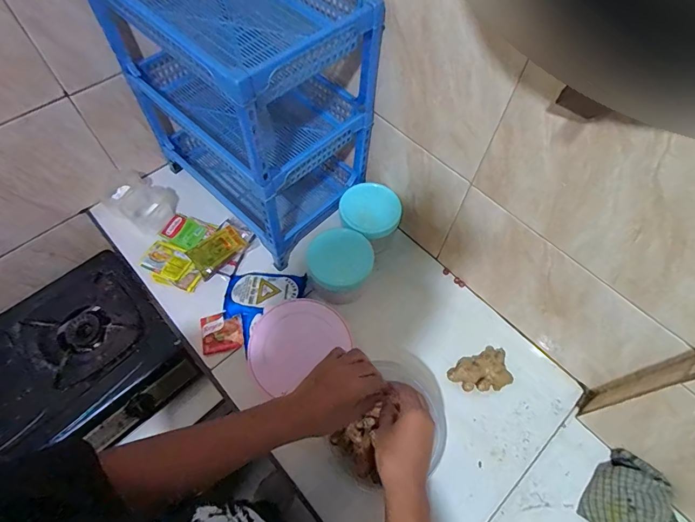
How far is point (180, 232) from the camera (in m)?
0.859
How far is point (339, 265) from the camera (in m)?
0.760
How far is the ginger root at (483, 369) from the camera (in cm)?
73.9
